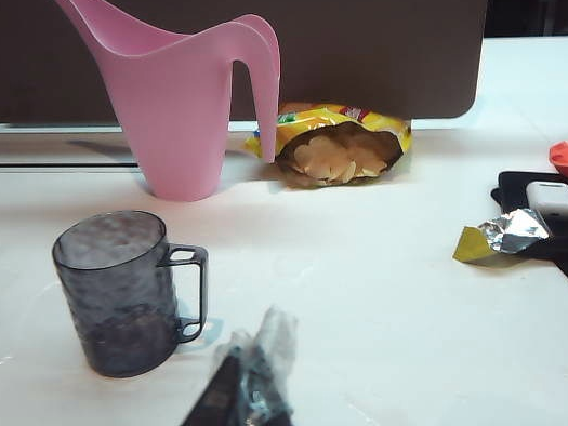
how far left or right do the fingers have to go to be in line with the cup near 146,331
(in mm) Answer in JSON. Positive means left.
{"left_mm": 99}
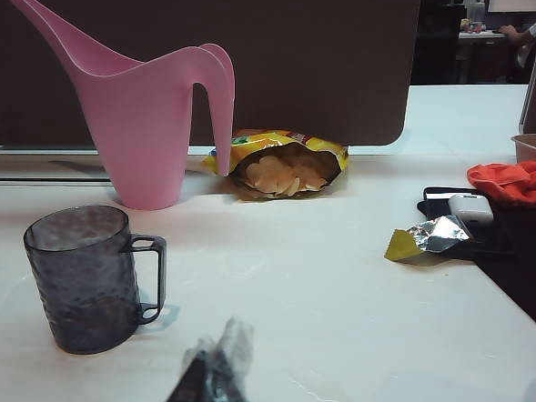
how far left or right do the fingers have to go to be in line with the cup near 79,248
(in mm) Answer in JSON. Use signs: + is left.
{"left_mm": 115}
